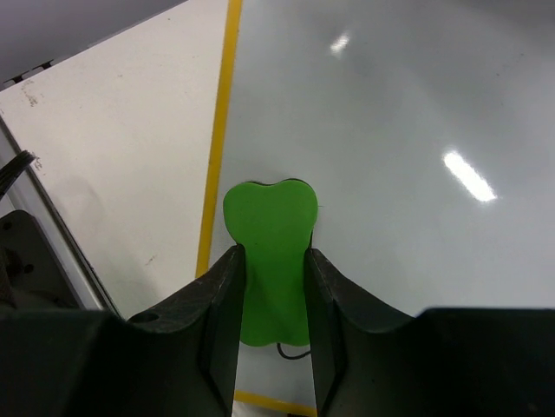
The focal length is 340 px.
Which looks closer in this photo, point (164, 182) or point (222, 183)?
point (222, 183)

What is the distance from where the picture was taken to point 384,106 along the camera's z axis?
0.14m

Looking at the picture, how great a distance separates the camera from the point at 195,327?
6.2cm

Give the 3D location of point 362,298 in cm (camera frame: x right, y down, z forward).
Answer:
(2.2, 2.3, 8.7)

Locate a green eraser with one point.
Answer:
[270, 252]

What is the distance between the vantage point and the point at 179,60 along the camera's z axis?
0.32 metres

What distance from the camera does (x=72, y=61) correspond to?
0.32 m

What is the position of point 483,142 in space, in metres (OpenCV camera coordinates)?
(0.084, -0.026, 0.136)

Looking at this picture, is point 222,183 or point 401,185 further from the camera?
point 222,183

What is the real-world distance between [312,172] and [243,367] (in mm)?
99

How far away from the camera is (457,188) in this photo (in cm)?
14.0

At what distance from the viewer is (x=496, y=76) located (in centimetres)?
13.1

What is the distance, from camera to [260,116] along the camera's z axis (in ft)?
0.49

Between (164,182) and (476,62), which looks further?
(164,182)

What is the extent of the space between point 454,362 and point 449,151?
12.4 centimetres

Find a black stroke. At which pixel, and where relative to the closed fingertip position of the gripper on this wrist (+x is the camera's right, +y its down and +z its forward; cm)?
(290, 358), offset (1.0, 5.4, 1.4)

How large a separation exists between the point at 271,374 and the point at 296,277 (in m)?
0.06

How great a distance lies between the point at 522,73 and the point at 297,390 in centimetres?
16.8

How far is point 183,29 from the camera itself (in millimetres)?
339
